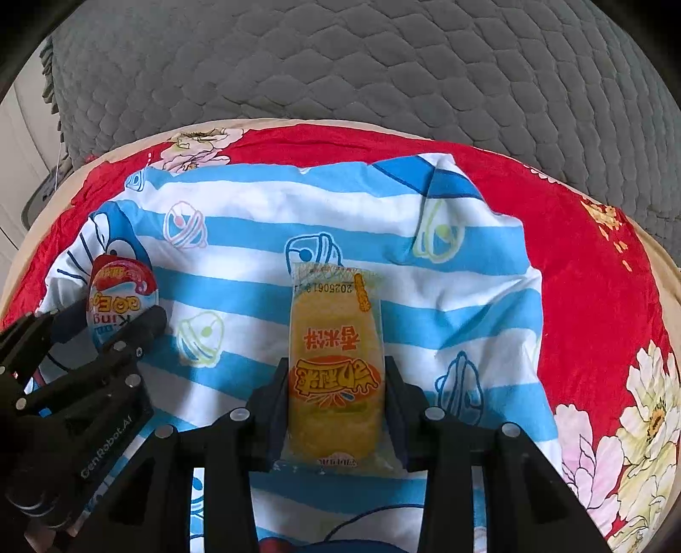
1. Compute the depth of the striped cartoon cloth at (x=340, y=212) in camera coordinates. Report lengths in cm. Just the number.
12.5
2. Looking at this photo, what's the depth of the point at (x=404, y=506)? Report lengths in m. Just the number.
0.089
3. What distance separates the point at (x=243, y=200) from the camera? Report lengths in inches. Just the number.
5.1
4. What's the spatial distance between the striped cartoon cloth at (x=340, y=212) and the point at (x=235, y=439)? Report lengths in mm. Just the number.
107
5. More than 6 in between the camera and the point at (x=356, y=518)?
No
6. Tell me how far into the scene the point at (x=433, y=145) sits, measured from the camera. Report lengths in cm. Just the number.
22.5
